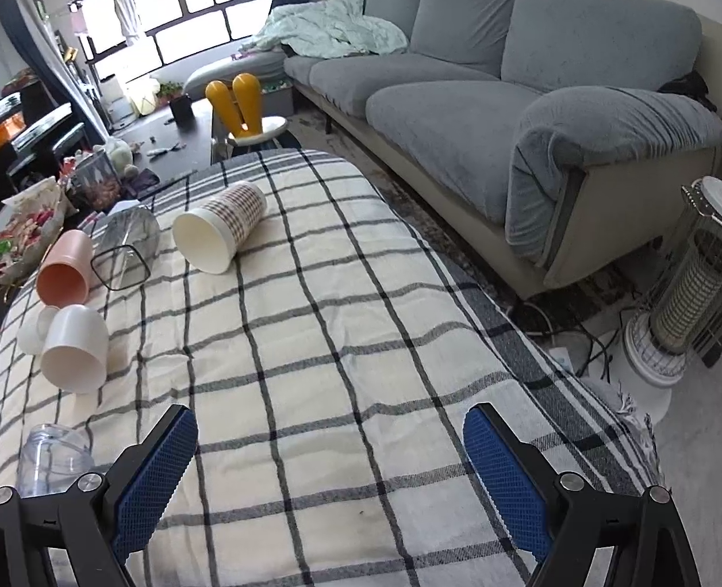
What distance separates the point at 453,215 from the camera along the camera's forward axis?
2.750 ft

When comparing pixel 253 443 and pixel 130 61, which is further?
pixel 130 61

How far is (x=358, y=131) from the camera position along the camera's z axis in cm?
127.4

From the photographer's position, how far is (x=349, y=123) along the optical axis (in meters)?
1.341

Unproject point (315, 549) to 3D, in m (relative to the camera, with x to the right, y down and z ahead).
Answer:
(-0.023, 0.148, 0.166)

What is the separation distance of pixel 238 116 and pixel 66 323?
1.249m

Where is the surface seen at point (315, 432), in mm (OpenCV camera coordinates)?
(-29, 91, 219)

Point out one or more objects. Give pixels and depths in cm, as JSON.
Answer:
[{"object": "grey sofa", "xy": [497, 87], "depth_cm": 96.0}]

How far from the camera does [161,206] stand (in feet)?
1.507

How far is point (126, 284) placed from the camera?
13.65 inches

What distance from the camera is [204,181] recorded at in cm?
48.7

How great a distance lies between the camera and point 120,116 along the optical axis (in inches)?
129.44

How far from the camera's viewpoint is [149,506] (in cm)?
6.5

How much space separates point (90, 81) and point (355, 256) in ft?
15.913

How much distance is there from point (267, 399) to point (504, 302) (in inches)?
30.54

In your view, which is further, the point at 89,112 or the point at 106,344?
the point at 89,112

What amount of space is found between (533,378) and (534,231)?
0.404m

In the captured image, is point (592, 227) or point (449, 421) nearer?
point (449, 421)
